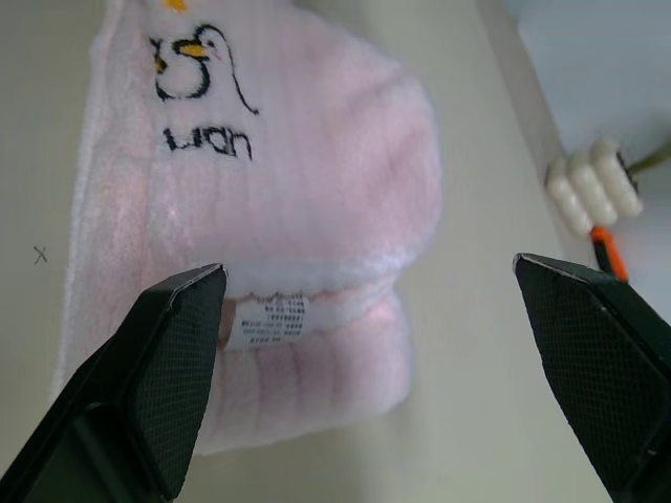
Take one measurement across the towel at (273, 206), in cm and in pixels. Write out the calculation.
Actual span: about 12.1 cm
Endpoints: (75, 186), (435, 224)
Span in pixels = sqrt((435 - 75)^2 + (224 - 186)^2) = 362 px
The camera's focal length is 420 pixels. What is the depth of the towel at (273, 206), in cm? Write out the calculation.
Distance from the camera = focal length * actual span / span in pixels = 420 * 12.1 / 362 = 14.0 cm
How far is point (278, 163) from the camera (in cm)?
14.9
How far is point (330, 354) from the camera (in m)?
0.155
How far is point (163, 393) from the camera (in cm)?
6.6
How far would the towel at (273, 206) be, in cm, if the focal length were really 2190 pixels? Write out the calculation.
Distance from the camera = focal length * actual span / span in pixels = 2190 * 12.1 / 362 = 73.2 cm
